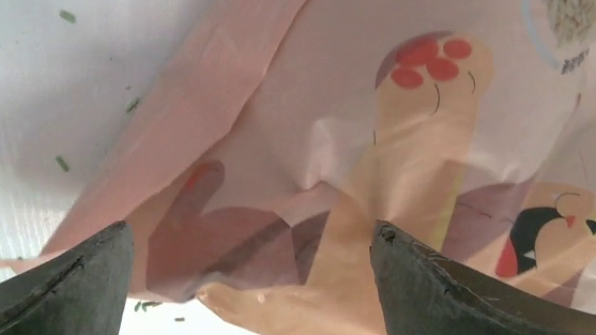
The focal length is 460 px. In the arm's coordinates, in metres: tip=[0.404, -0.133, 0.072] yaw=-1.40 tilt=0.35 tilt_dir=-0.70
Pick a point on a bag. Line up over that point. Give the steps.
Bag: at (434, 75)
Spot straight below the gripper: (221, 151)
Offset right in the image ≈ 0.086 m
Offset up in the image ≈ 0.025 m
Image right, in the arm's axes = (cos(yaw), sin(yaw)) = (cos(-1.40), sin(-1.40)) = (0.170, -0.985)
Image up, in the arm's axes = (-sin(yaw), cos(yaw)) = (0.985, 0.170)
Move = offset right * image right + offset up * image up = 0.086 * (0.170, -0.985) + 0.025 * (0.985, 0.170) = (0.039, -0.080) m
Goal = tip + move = (0.404, -0.133) + (0.039, -0.080) = (0.443, -0.213) m
Length of the move = sqrt(0.039^2 + (-0.080)^2) = 0.089 m
Lined up before moving (within 0.02 m)? 0.089 >= 0.02, so no
